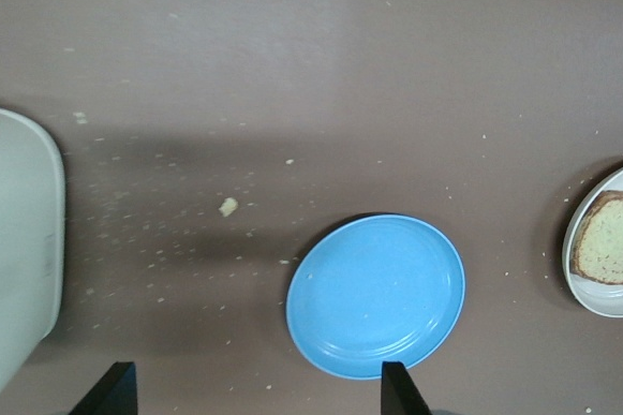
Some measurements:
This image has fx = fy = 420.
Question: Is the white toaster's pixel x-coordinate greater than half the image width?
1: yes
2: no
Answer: 2

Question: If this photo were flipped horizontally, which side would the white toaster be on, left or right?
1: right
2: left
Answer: 1

